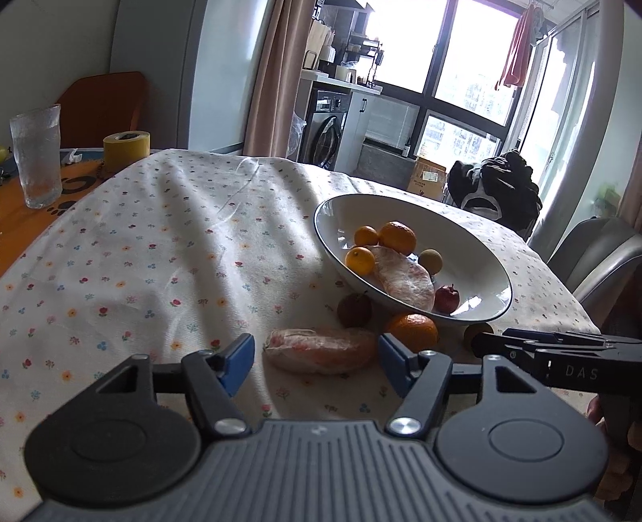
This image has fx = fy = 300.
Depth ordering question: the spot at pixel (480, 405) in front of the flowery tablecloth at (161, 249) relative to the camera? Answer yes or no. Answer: Yes.
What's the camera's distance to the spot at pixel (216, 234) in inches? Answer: About 10 in.
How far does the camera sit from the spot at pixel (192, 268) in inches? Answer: About 9 in.
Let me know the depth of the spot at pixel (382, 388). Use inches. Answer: About 7 in.
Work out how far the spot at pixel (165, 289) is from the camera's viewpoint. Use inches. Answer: About 8 in.
